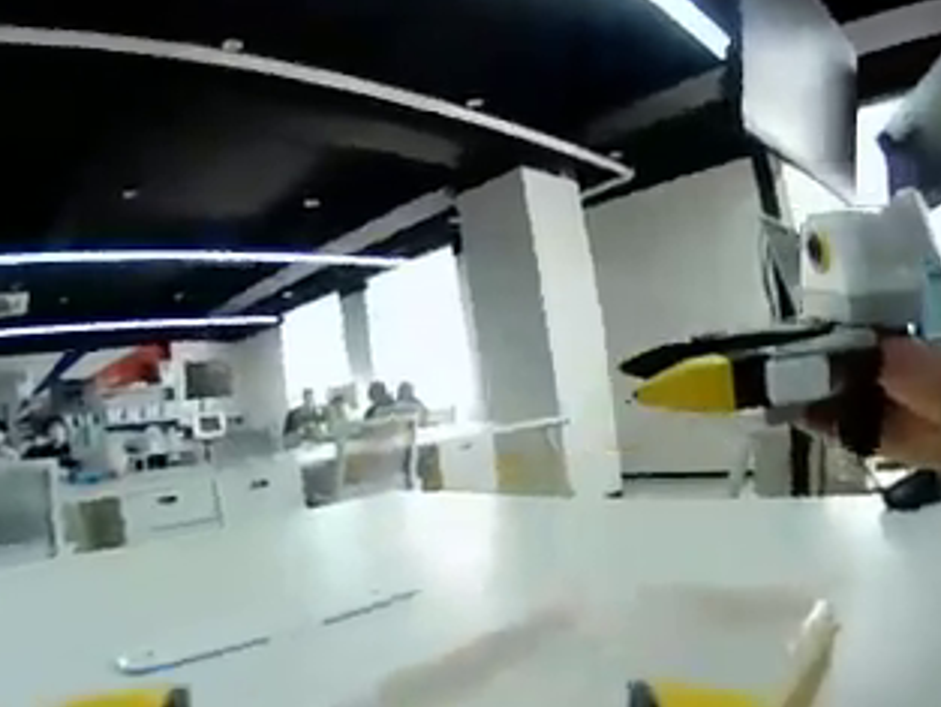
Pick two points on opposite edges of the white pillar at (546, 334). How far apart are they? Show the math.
Actual size ≈ 99.7 cm
Edges: (479, 345), (601, 326)
Apparent size = √((601 − 479)² + (345 − 326)²) = 123 px
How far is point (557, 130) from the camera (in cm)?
426.0
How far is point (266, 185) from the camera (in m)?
4.41
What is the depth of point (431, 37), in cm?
297.9
